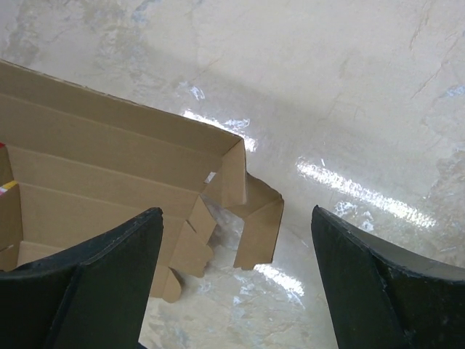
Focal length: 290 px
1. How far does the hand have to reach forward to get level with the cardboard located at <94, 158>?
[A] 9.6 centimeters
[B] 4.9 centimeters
[A]
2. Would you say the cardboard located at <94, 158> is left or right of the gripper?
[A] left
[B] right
[A]
